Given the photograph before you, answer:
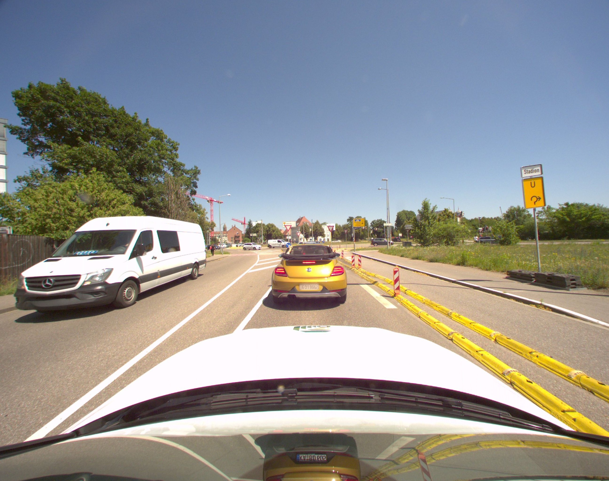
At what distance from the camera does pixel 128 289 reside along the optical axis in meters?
6.00

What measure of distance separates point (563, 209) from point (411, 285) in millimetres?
65231

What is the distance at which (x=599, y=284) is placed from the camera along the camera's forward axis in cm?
586

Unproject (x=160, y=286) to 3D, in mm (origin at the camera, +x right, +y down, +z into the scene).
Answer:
(-5047, 1585, 7750)

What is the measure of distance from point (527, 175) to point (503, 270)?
3.79 meters

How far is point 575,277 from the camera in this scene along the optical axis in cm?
603

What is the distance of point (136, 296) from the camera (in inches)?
249

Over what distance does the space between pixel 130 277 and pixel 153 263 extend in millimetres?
1035

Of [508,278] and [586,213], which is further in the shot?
[586,213]

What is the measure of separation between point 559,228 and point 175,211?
262ft

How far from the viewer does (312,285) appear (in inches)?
192

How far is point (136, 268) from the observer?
6.31 meters

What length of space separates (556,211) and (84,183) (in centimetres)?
7819

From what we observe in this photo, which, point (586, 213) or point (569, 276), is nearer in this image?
point (569, 276)

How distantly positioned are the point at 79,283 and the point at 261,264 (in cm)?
1097

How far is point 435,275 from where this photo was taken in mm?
9099

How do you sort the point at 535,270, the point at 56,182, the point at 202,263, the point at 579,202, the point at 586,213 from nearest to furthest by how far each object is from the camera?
1. the point at 535,270
2. the point at 202,263
3. the point at 56,182
4. the point at 586,213
5. the point at 579,202

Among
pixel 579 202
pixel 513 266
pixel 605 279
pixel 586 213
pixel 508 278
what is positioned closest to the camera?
pixel 605 279

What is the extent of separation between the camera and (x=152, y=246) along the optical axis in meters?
6.80

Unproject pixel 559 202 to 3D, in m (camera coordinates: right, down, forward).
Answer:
(53.68, -7.69, 48.73)

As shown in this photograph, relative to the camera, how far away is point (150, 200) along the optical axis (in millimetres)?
20228

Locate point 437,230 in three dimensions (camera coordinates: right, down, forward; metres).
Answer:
(15.81, -1.07, 27.92)

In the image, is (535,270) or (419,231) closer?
(535,270)
